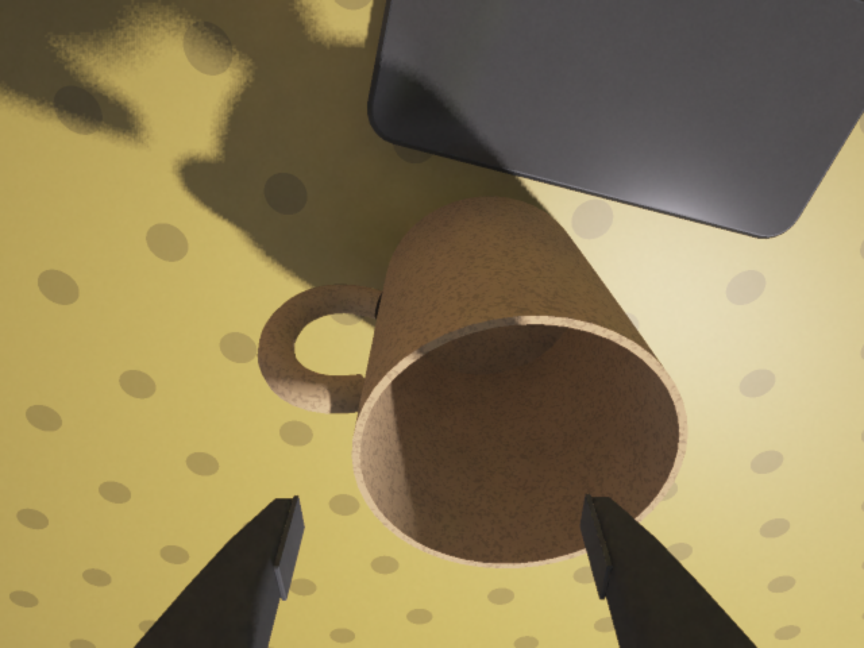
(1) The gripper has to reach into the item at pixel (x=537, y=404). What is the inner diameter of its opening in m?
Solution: 0.08 m
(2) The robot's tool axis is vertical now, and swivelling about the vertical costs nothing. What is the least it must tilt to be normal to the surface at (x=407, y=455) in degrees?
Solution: 89 deg
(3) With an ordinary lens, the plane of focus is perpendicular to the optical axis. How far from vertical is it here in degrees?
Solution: 60 deg
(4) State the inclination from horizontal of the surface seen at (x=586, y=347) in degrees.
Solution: 89 deg
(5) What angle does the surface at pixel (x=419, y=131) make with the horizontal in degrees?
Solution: 0 deg
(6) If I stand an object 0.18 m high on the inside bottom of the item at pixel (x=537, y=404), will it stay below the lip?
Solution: No
